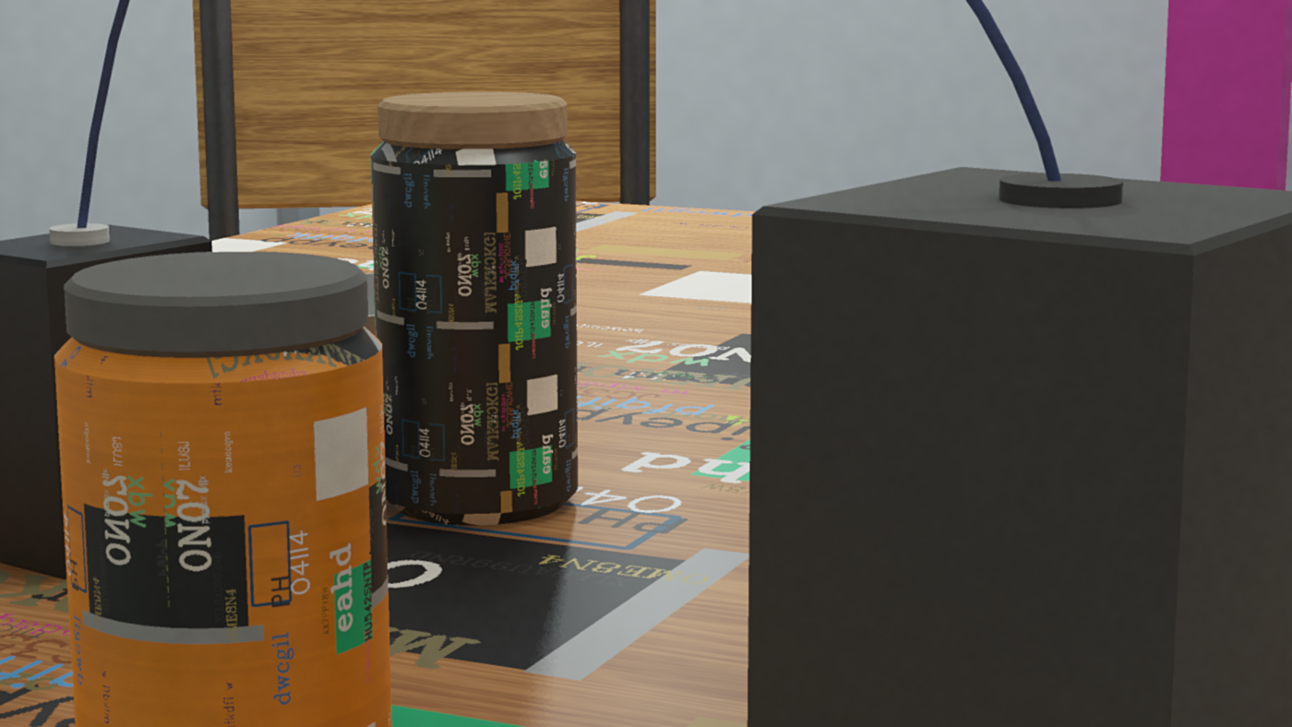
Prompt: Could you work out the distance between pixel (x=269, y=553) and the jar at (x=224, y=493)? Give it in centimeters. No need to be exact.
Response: about 2 centimeters

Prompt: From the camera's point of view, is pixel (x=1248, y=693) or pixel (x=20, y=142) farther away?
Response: pixel (x=20, y=142)

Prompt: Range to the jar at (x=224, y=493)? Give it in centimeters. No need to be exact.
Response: about 53 centimeters

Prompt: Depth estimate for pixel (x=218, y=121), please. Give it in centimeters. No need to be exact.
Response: about 199 centimeters

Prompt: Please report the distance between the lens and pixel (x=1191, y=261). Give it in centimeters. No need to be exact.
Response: about 47 centimeters

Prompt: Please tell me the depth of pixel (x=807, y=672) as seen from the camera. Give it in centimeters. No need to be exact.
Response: about 55 centimeters

